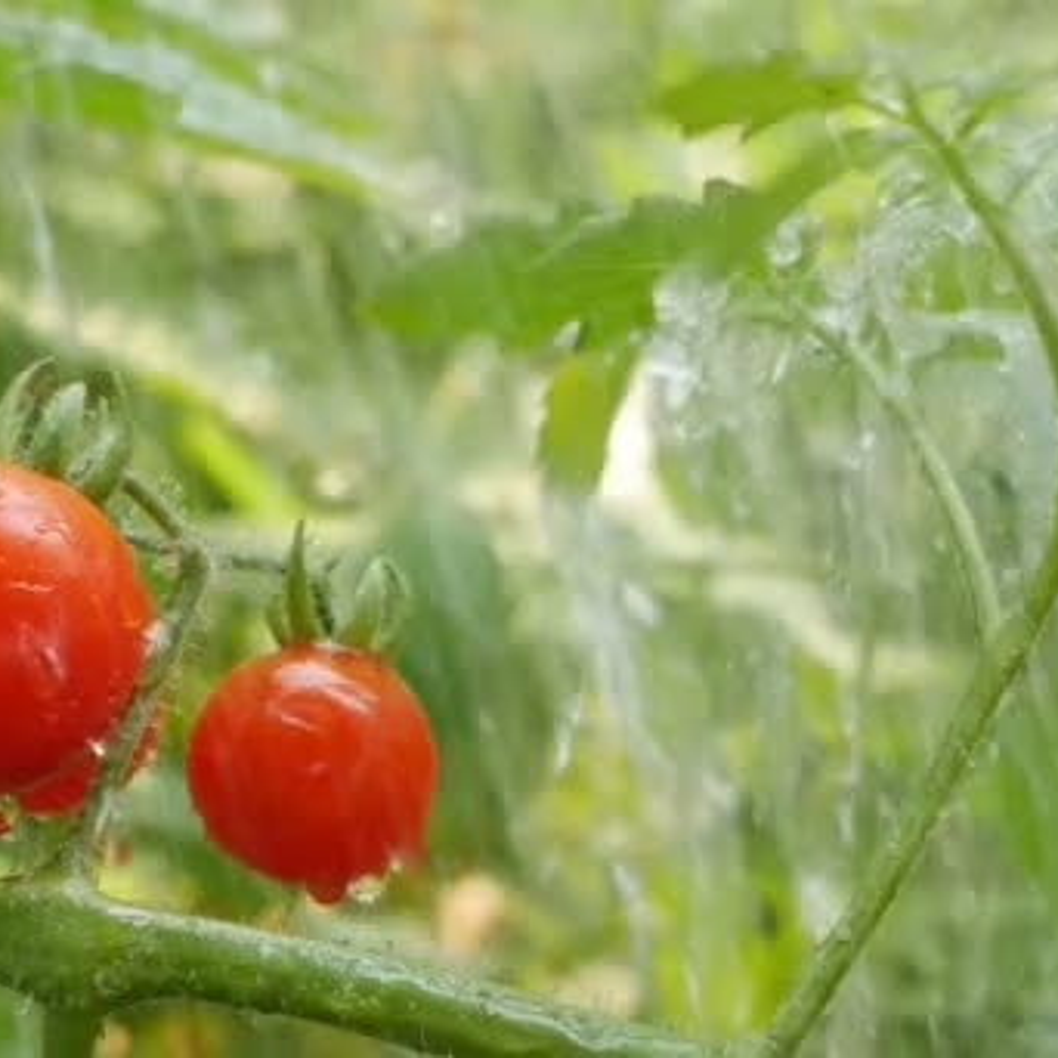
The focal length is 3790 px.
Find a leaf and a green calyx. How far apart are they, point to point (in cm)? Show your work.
Leaf: at (592, 264), depth ≈ 30.2 cm
Green calyx: at (66, 425), depth ≈ 29.2 cm
Gap across the image ≈ 4.2 cm
Depth gap = 30.2 - 29.2 = 1.0 cm
Distance = sqrt(gap across the image^2 + depth gap^2) = sqrt(4.2^2 + 1.0^2) = 4.3 cm
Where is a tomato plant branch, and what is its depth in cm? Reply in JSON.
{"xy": [150, 672], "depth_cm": 28.5}
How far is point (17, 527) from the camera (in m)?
0.283
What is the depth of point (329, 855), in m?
0.313
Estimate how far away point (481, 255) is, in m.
0.318
